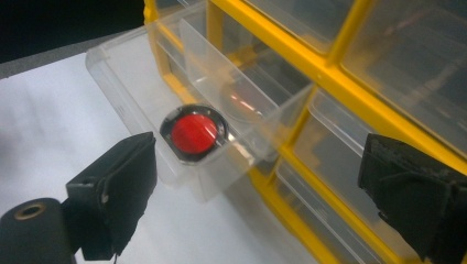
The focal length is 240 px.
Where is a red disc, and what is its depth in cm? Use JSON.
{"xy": [195, 129], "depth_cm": 21.7}
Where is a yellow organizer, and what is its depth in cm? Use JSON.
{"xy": [353, 109], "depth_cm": 13.4}
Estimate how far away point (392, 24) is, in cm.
11.3
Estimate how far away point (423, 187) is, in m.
0.06
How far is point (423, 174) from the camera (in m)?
0.06
